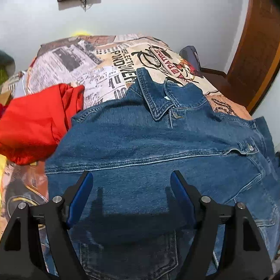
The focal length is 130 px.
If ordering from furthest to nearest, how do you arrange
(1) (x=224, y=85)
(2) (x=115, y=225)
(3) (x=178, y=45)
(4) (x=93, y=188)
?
(1) (x=224, y=85), (3) (x=178, y=45), (4) (x=93, y=188), (2) (x=115, y=225)

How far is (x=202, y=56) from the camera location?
142.8 cm

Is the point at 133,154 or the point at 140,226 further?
the point at 133,154

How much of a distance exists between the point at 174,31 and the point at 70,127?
1.58 m

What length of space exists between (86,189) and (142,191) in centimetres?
8.2

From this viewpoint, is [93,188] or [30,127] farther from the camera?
[30,127]

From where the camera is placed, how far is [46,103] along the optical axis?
0.24 metres

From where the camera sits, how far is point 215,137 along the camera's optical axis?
0.813ft

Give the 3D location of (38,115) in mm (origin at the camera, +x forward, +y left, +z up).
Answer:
(225, 220, 53)

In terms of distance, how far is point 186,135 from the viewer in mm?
235

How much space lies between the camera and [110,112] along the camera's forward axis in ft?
0.79

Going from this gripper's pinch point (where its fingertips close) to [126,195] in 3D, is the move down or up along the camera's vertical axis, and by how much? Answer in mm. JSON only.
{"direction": "down", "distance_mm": 33}

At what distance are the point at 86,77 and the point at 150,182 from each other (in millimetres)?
353

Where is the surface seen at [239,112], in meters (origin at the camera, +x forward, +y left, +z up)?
(0.323, -0.311, 0.083)

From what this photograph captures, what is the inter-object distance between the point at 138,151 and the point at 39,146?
0.19 m

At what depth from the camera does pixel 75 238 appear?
0.368 feet

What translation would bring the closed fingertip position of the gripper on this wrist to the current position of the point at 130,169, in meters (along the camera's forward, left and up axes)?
(0.049, 0.005, -0.006)

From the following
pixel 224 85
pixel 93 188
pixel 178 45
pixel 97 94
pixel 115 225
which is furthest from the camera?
pixel 224 85

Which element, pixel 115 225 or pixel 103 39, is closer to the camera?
pixel 115 225

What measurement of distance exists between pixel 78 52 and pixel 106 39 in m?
0.19

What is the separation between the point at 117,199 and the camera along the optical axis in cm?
14.6

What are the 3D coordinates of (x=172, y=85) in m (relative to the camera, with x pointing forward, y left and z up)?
(0.297, -0.080, 0.132)

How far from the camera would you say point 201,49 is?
1334mm

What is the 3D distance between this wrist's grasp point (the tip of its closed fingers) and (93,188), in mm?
63

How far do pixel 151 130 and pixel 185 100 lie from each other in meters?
0.13

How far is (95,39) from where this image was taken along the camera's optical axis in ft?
1.66

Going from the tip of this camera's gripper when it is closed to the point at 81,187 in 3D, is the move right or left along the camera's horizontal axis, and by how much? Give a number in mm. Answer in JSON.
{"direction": "left", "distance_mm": 33}
